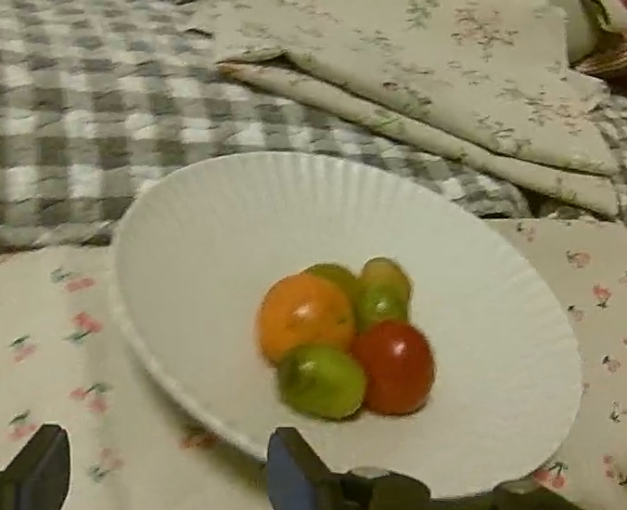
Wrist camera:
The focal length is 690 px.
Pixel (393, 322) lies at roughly 28 cm from the camera.
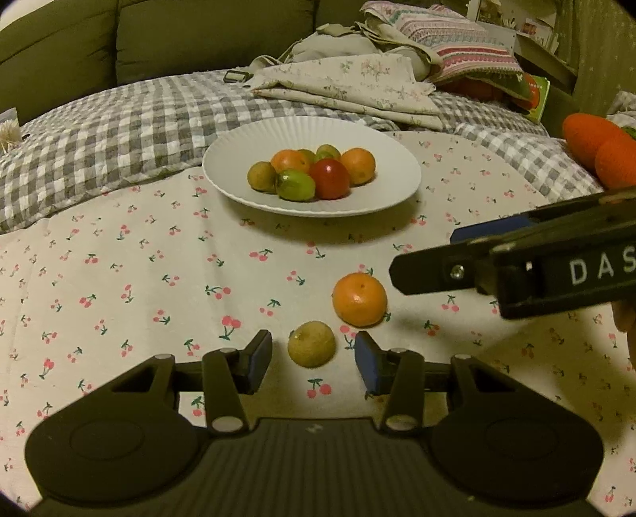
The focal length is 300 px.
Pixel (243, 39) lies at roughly 59 cm from the camera.
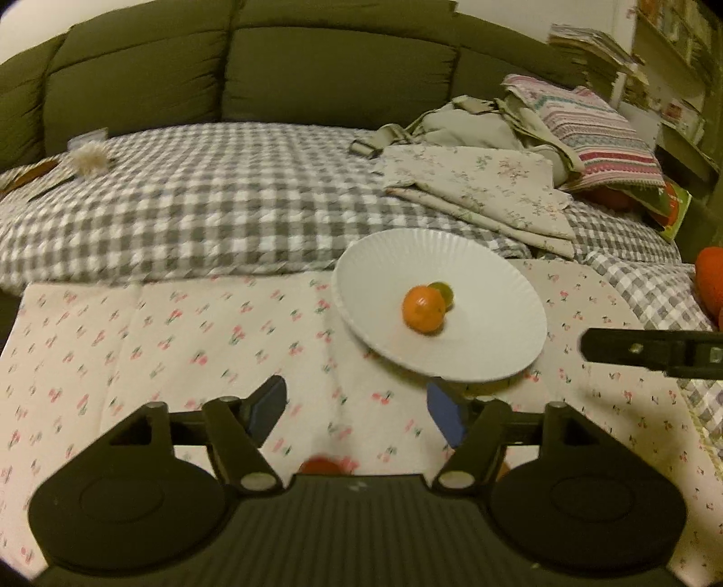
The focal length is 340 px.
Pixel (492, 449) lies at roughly 7 cm from the camera.
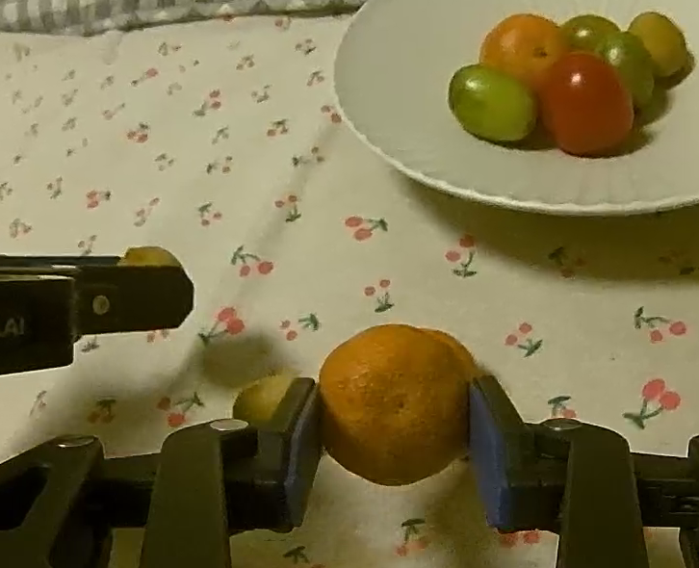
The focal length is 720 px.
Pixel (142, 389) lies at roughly 25 cm from the camera.
